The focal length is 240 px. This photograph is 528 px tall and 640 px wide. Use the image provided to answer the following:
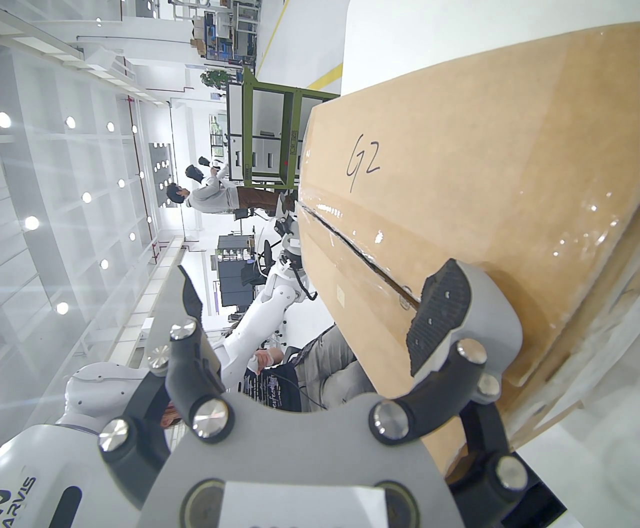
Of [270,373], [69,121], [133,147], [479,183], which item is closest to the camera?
[479,183]

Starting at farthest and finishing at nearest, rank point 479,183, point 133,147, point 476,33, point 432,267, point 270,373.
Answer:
point 133,147
point 270,373
point 476,33
point 432,267
point 479,183

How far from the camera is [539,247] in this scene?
0.076 metres

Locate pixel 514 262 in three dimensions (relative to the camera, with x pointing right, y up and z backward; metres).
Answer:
(0.076, -0.003, -0.084)

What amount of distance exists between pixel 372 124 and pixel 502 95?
0.101m

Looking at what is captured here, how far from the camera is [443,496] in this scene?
0.143 feet

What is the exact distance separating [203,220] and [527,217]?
6.673 meters

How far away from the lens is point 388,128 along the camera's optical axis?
0.511 ft

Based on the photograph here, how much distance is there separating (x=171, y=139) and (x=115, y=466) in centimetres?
739.7

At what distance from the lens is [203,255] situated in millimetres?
6130

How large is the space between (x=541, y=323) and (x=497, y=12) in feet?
1.123

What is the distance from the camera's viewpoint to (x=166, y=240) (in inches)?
249.71

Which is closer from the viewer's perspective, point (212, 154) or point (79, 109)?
point (79, 109)

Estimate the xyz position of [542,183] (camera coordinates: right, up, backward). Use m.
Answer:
(0.079, 0.025, -0.075)

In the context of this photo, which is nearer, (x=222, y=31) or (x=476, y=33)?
(x=476, y=33)

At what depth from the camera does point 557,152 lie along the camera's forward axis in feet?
0.230

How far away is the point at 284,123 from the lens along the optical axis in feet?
5.416

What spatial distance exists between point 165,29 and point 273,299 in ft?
20.707

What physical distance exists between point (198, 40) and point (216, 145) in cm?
211.8

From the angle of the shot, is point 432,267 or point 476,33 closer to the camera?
point 432,267

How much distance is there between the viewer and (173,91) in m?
5.527

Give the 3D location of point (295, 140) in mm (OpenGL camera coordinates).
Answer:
(-105, 763, -1576)

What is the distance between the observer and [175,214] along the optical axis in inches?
244.30
